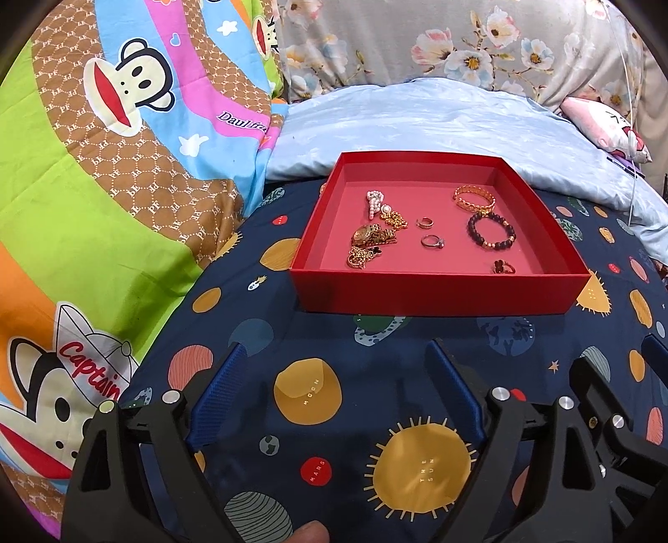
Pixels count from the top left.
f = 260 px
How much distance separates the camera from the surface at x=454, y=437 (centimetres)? 12.2 centimetres.
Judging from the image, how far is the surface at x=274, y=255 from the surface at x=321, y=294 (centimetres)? 10.6 centimetres.
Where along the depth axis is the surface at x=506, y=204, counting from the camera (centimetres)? 28.1 centimetres.
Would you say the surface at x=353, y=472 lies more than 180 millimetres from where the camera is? No.
